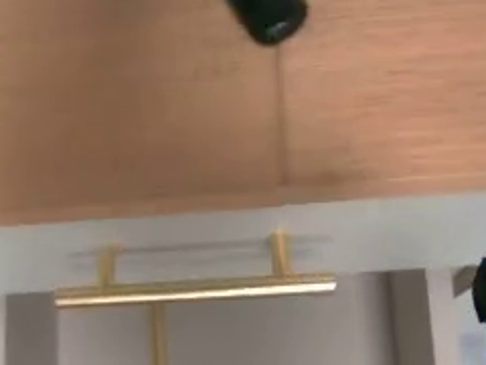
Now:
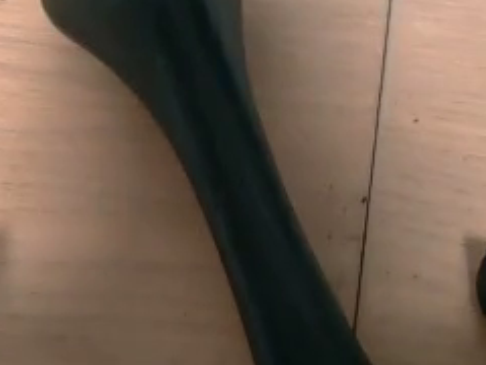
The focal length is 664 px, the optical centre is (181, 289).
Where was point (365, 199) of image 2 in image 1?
out of view
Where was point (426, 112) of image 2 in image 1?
out of view
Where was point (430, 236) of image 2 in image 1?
out of view
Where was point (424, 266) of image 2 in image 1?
out of view
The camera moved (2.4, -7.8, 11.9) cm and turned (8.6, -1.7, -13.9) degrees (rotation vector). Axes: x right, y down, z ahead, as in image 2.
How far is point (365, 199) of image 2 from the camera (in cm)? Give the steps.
Match in image 1: out of view, so can't triangulate
Depth by eye ≈ 14.4 cm
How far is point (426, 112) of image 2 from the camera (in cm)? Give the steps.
Match in image 1: out of view, so can't triangulate
Depth by eye ≈ 14.6 cm
